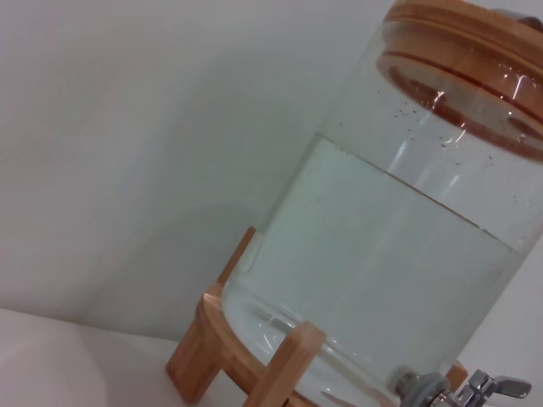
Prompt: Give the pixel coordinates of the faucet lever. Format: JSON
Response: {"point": [496, 389]}

